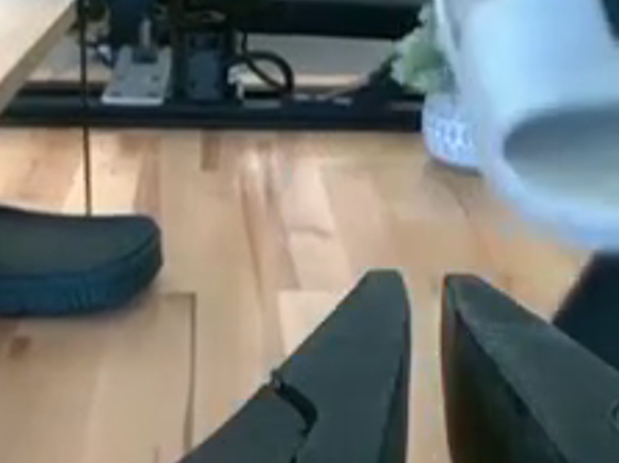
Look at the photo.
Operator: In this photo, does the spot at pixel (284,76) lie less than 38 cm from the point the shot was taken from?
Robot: no
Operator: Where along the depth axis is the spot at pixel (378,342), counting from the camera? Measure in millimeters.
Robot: Approximately 84 mm.
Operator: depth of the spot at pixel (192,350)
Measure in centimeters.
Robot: About 39.6 cm.
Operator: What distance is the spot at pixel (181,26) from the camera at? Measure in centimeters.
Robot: Maybe 70.5 cm.
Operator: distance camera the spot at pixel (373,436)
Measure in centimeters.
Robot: About 6.6 cm.
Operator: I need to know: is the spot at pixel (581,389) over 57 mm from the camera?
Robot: yes
